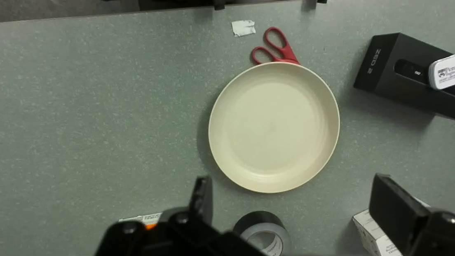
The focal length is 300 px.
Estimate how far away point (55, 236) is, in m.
0.622
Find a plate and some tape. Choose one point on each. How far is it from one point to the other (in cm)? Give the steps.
Plate: at (274, 128), depth ≈ 59.8 cm
Tape: at (258, 218), depth ≈ 61.4 cm
Offset across the image ≈ 18.5 cm
Depth offset = 61.4 − 59.8 = 1.6 cm
Distance = √(offset across the image² + depth offset²) = √(18.5² + 1.6²) = 18.6 cm
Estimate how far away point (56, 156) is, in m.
0.577
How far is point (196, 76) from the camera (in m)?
0.562
